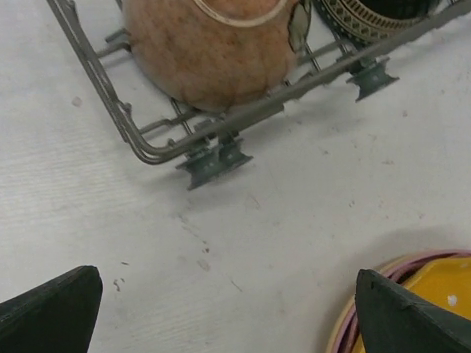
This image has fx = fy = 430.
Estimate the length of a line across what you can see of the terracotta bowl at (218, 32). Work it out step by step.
Actual size ≈ 10.9 cm
Opposite edges: (131, 47), (303, 47)
Apparent size = 303 − 131 = 172 px
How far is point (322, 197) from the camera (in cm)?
34.3
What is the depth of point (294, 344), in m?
0.34
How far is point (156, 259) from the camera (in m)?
0.31
